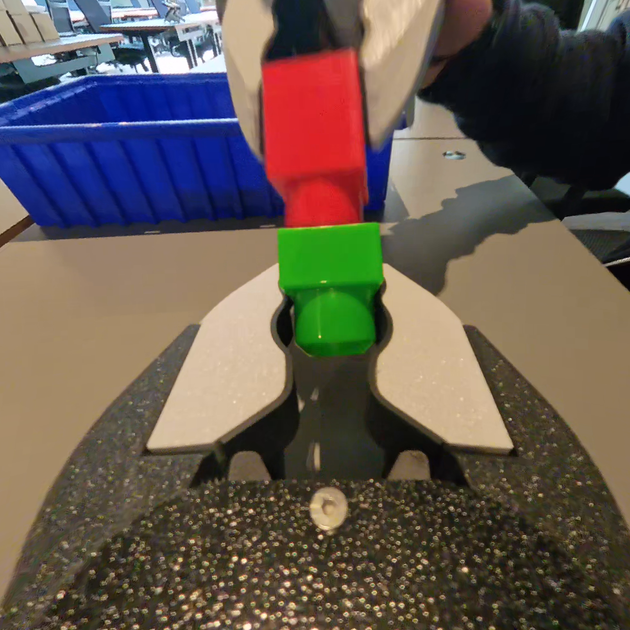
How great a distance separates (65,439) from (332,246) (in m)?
0.196

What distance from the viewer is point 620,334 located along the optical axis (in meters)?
0.215

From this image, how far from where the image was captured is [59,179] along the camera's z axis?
316 millimetres

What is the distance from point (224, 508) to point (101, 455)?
0.097 feet

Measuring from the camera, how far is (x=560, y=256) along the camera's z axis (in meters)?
0.280

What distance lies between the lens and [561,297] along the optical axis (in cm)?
24.4

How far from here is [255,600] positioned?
43 millimetres

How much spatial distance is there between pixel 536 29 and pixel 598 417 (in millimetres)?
270

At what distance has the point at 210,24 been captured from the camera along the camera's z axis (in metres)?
3.866

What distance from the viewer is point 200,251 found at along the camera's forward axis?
1.024ft

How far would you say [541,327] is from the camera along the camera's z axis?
22.5 cm

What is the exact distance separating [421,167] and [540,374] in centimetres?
34.4

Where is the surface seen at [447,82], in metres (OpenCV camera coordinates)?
(0.097, -0.170, 0.212)

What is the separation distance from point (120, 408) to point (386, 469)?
136mm

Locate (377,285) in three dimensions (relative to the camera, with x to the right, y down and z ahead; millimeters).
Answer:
(19, -10, 93)

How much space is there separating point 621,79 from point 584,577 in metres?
0.392

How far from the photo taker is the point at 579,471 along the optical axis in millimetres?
57

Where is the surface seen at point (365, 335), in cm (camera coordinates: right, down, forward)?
(1.6, 0.5, 9.5)
